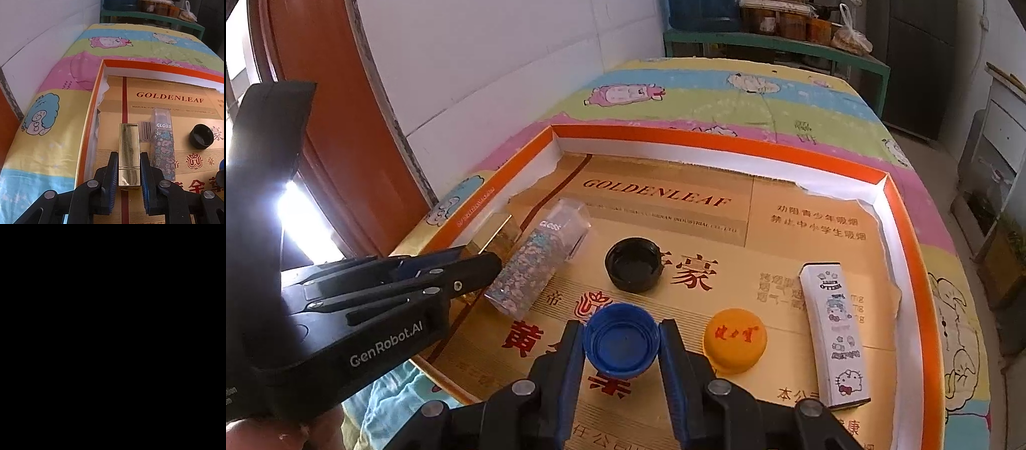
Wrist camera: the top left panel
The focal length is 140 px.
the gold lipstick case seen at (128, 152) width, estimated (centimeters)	1.8
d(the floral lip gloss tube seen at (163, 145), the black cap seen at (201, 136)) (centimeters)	6.4
